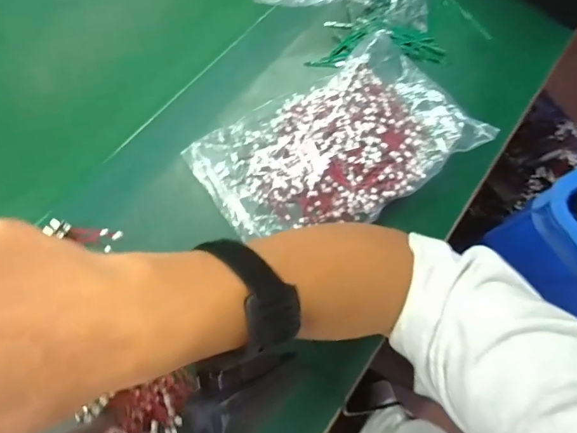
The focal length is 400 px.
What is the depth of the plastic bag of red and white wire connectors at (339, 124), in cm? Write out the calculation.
Opposite edges: (224, 219), (443, 89)
Actual span ≈ 24.2 cm
Apparent span = √((443 - 224)² + (219 - 89)²) = 255 px
Depth = focal length × actual span / apparent span = 400 × 24.2 / 255 = 38.0 cm
